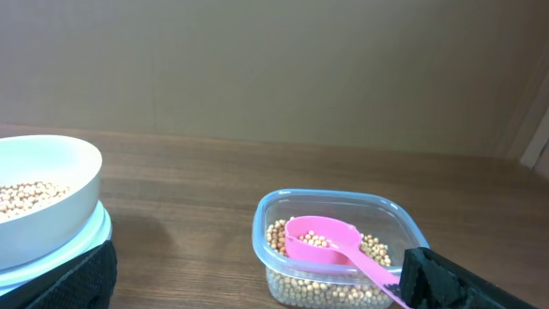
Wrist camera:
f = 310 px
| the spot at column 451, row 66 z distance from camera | 22.7in |
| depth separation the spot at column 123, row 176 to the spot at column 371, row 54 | 3.6in |
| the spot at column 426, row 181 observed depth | 21.4in |
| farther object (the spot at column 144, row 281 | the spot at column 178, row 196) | the spot at column 178, row 196 |
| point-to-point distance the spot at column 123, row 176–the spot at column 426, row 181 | 20.1in |
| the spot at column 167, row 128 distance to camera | 24.5in |
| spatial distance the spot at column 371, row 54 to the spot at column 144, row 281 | 20.1in |
